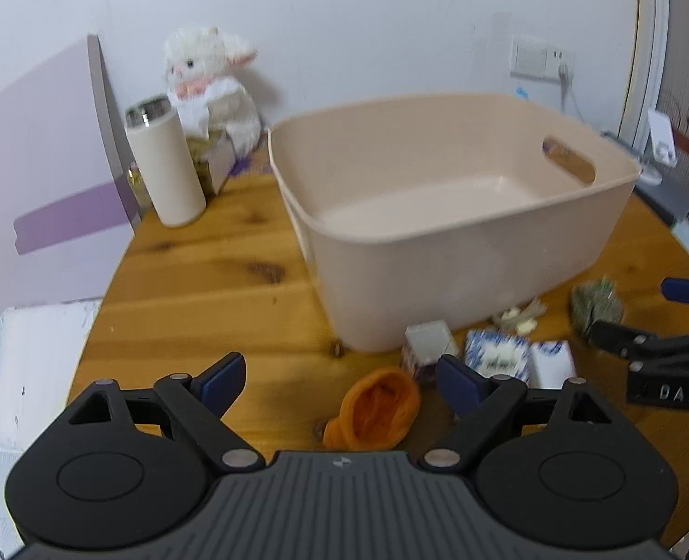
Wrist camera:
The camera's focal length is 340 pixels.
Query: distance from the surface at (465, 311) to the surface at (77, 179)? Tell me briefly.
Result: Best guess: 67.2 centimeters.
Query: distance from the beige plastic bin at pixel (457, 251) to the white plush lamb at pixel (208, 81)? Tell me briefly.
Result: Best guess: 45.4 centimeters.
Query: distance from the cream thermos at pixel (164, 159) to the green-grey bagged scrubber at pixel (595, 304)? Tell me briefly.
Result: Best guess: 43.4 centimeters.
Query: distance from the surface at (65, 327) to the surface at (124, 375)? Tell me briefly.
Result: Best guess: 57.2 centimeters.
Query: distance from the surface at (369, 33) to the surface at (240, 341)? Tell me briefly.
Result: Best guess: 54.0 centimeters.
